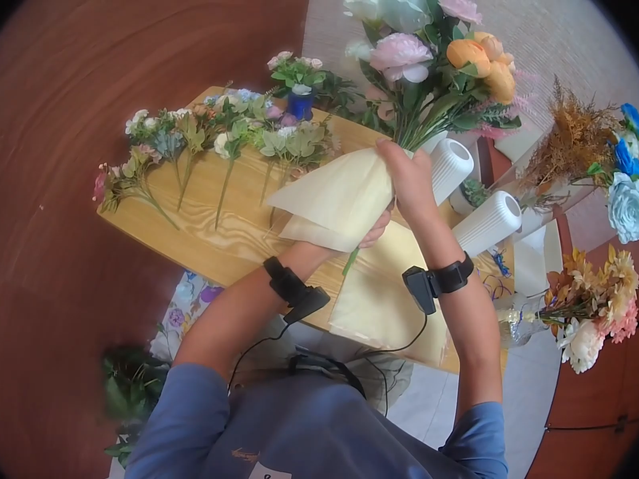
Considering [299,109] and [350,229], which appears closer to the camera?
[350,229]

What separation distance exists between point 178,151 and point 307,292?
514 millimetres

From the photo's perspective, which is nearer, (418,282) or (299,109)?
(418,282)

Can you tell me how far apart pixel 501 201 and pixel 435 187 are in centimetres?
15.5

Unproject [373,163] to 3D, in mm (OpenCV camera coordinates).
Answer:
(72, -101, 311)

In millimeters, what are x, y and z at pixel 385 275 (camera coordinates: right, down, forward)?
(135, 72, 491)

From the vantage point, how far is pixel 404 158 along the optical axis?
28.4cm

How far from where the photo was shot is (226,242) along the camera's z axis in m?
0.485

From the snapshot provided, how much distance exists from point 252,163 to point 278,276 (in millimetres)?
373

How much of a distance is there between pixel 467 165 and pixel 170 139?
0.734 meters

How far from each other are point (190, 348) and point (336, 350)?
3.009ft

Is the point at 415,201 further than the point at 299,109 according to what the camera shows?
No

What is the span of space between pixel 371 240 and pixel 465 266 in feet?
0.459

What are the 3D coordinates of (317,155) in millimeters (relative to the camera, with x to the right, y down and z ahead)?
(-4, -209, 586)

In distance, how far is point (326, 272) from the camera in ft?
1.626

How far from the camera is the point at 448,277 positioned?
0.957ft

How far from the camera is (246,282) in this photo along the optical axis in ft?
1.054

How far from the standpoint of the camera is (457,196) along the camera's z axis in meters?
0.630

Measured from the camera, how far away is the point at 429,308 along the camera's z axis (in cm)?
31.3

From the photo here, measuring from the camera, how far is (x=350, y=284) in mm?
484

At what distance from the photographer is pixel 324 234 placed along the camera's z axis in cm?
31.1
